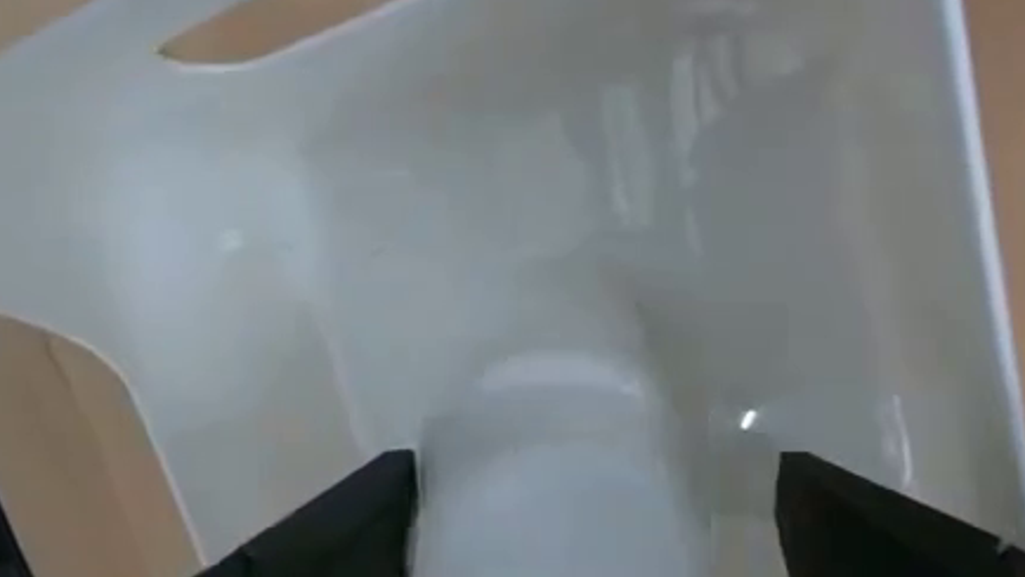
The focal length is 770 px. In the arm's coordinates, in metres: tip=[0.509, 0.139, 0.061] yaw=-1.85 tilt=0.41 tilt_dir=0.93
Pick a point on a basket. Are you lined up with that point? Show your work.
Basket: at (192, 204)
Spot straight below the gripper: (608, 480)
Gap right in the image ~ -0.128 m
Gap up in the image ~ 0.035 m
Image right, in the arm's axes = (cos(yaw), sin(yaw)) = (cos(-1.85), sin(-1.85)) = (-0.276, -0.961)
Image up, in the arm's axes = (-sin(yaw), cos(yaw)) = (0.961, -0.276)
Move = gap right * image right + gap up * image up = -0.128 * (-0.276, -0.961) + 0.035 * (0.961, -0.276) = (0.069, 0.113) m
Goal = tip + move = (0.509, 0.139) + (0.069, 0.113) = (0.578, 0.252) m
Distance to move = sqrt(0.069**2 + 0.113**2) = 0.132 m
Lined up (within 0.02 m)? 0.132 >= 0.02, so no
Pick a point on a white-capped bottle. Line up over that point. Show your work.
White-capped bottle: at (558, 523)
Spot straight below the gripper: (608, 480)
Gap right in the image ~ -0.003 m
Gap up in the image ~ -0.003 m
Image right, in the arm's axes = (cos(yaw), sin(yaw)) = (cos(-1.85), sin(-1.85)) = (-0.276, -0.961)
Image up, in the arm's axes = (-sin(yaw), cos(yaw)) = (0.961, -0.276)
Move = gap right * image right + gap up * image up = -0.003 * (-0.276, -0.961) + (-0.003) * (0.961, -0.276) = (-0.002, 0.004) m
Goal = tip + move = (0.509, 0.139) + (-0.002, 0.004) = (0.507, 0.143) m
Distance to move = sqrt((-0.002)**2 + 0.004**2) = 0.004 m
Lined up to begin with (within 0.02 m)? 0.004 < 0.02, so yes
